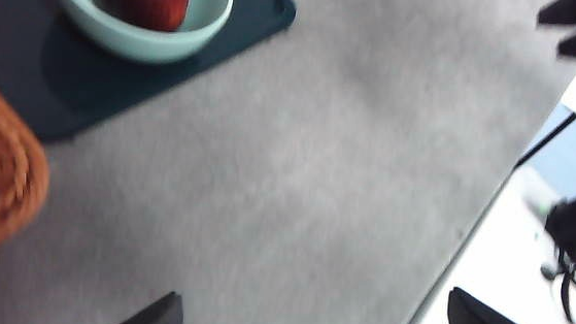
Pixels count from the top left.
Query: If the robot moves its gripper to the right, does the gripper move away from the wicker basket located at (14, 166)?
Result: yes
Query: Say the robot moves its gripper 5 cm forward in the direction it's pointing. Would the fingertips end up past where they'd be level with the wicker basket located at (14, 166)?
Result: no
